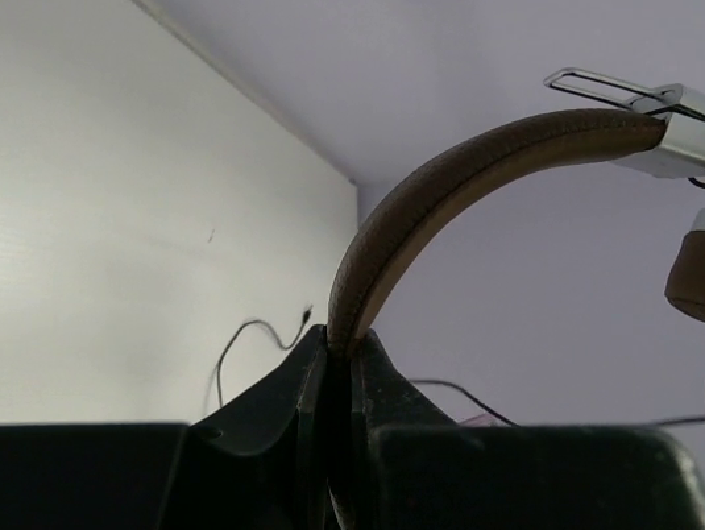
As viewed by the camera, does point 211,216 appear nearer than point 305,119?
Yes

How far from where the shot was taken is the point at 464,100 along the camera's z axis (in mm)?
686

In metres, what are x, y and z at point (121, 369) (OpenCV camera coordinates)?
(-0.188, 0.086, 0.420)

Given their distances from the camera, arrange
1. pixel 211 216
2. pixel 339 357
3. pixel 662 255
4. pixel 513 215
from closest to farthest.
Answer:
1. pixel 339 357
2. pixel 211 216
3. pixel 662 255
4. pixel 513 215

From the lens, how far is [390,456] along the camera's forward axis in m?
0.03

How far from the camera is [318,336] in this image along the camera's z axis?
131mm

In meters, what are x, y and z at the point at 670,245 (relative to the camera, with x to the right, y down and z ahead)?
(0.509, -0.031, 0.812)

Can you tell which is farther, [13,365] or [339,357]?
[13,365]

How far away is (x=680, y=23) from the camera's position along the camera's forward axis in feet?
1.72

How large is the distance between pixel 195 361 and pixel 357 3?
382 millimetres

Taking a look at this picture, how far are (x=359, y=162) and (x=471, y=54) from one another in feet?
1.13

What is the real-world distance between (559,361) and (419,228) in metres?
0.82

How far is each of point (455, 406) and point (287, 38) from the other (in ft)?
2.11

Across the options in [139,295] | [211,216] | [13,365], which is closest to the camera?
[13,365]

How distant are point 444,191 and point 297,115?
2.121ft

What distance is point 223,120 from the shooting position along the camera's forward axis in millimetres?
589

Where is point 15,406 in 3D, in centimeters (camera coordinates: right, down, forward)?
(-22.0, 9.2, 33.4)

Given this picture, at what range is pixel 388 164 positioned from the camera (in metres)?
0.91

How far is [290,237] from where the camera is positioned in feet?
2.38

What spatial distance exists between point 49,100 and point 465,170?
37.1cm

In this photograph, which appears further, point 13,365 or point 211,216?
point 211,216

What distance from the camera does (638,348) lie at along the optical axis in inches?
31.69

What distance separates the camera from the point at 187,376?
0.49 meters
